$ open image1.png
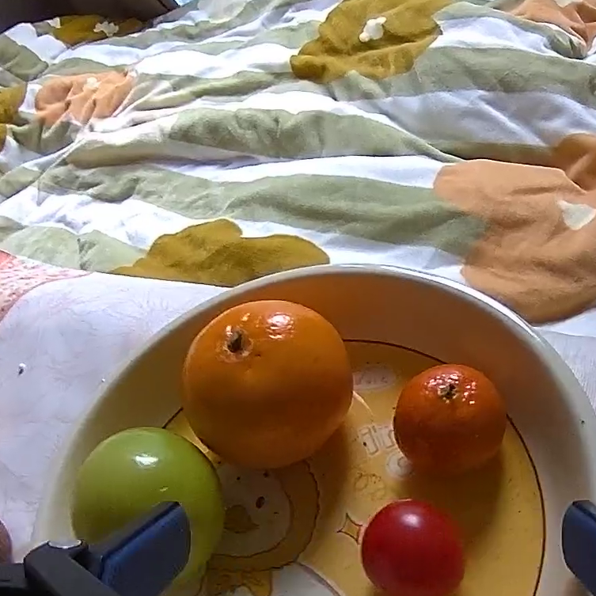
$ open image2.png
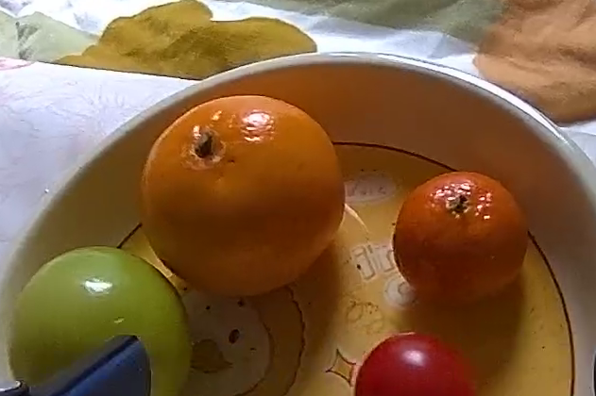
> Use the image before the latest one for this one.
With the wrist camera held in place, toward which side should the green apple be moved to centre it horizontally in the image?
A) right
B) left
A) right
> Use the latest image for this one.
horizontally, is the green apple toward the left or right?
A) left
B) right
A) left
